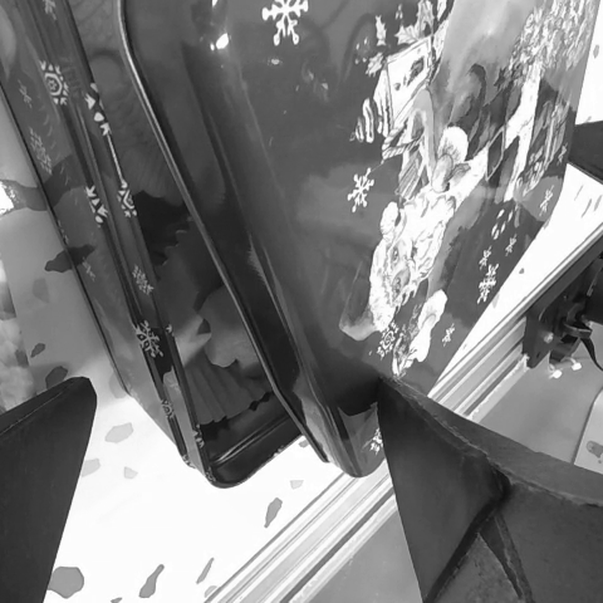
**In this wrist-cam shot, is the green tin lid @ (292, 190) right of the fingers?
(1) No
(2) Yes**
2

